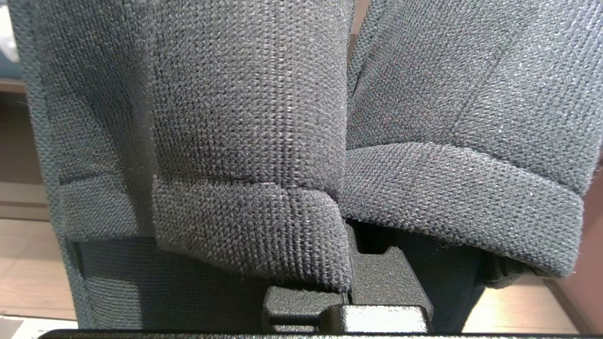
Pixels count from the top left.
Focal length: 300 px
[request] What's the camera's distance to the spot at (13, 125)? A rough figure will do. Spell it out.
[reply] forty-two inches
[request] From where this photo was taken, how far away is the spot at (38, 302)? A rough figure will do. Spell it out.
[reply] twenty-eight inches
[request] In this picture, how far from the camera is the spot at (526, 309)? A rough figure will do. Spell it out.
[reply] thirty-three inches
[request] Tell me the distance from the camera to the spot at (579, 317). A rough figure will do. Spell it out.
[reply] thirty-one inches
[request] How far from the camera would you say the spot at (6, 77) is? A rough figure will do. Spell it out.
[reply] twenty-five inches
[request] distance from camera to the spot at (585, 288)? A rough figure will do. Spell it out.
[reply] thirty-one inches
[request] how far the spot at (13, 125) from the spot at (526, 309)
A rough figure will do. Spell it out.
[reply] sixty-nine inches
